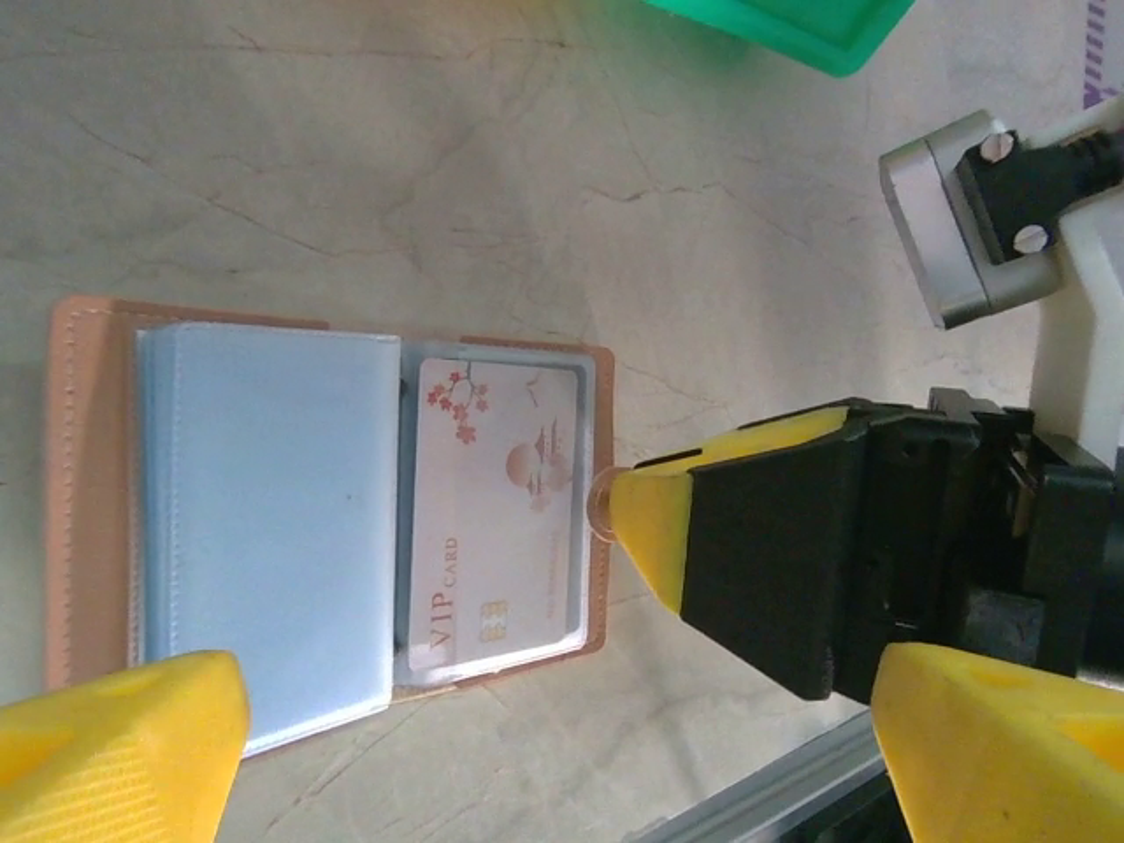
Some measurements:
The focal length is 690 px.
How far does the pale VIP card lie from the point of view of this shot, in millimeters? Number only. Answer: 199
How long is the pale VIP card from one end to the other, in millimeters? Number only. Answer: 85
